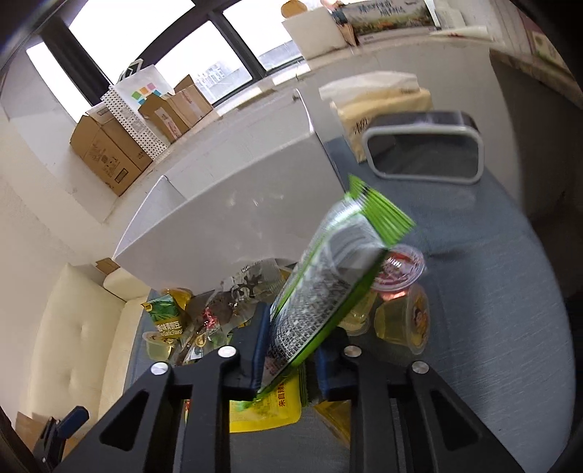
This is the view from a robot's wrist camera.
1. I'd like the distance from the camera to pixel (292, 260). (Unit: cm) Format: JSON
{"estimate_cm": 23.0}
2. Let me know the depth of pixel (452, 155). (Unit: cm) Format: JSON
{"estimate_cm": 16.5}
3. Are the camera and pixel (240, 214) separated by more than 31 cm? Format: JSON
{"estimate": false}
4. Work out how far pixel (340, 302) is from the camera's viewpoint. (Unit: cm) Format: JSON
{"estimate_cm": 6.8}
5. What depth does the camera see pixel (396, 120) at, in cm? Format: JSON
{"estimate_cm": 18.7}
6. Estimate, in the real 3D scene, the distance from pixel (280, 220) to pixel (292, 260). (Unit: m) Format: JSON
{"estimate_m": 0.056}
